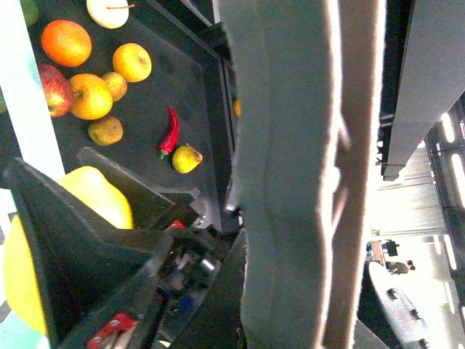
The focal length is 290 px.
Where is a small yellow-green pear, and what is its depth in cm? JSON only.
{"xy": [185, 157], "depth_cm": 74.8}
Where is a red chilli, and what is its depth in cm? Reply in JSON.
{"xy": [171, 134], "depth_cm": 74.5}
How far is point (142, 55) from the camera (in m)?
0.622
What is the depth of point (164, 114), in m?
0.768
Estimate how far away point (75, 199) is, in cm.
10.3
